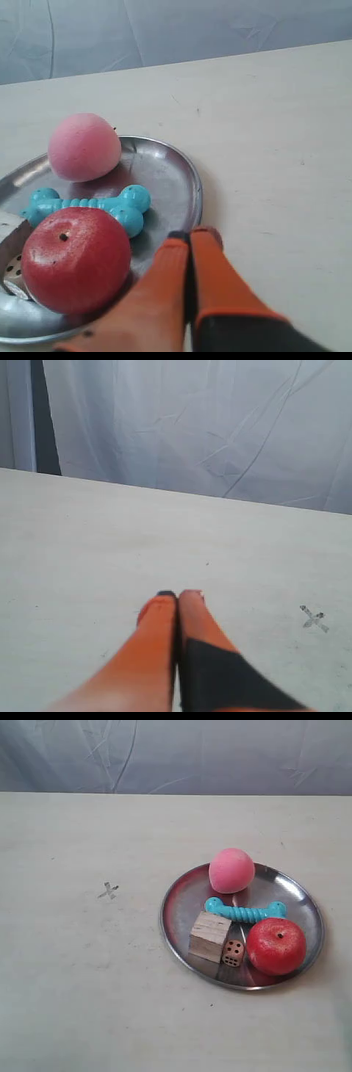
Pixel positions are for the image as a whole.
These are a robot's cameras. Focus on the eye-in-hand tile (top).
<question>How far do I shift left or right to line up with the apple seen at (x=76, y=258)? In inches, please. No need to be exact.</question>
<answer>left by 3 inches</answer>
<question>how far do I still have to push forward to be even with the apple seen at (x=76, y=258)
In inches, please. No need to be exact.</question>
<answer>4 inches</answer>
